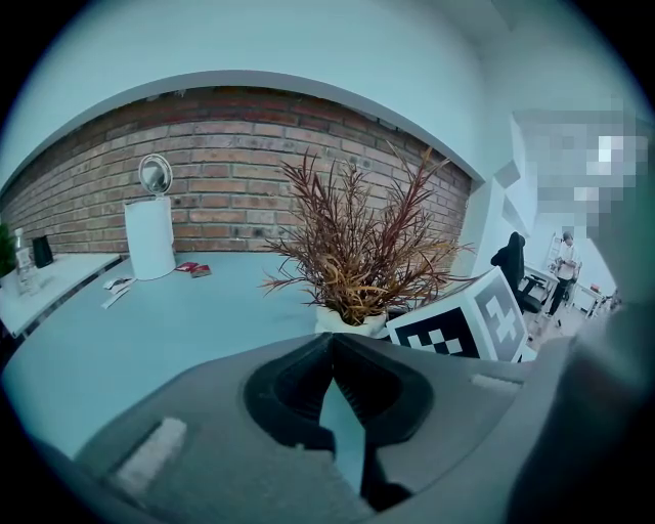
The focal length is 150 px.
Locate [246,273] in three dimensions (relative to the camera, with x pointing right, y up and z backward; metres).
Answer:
(-0.243, -0.041, -0.427)

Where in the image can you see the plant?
(353,247)

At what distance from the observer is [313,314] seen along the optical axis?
30.5 centimetres

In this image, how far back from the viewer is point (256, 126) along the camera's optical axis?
43.9cm

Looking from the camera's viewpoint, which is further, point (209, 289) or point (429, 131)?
point (429, 131)

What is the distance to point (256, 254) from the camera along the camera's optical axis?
0.588 metres

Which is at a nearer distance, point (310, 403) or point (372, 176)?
point (310, 403)

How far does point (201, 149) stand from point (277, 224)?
0.426 m

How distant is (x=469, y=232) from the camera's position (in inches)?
39.10

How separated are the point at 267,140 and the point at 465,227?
1485mm

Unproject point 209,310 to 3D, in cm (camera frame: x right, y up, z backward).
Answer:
(-23.9, -10.2, -25.9)

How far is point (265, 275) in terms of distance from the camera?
43.5 centimetres

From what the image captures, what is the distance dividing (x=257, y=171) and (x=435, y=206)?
3.354 ft

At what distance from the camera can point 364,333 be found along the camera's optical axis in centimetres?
17.8

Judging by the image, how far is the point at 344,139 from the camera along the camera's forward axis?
1.835ft

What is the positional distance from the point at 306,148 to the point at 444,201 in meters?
0.943

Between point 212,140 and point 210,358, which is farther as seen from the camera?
point 212,140

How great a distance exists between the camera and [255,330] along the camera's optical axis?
24.3 cm
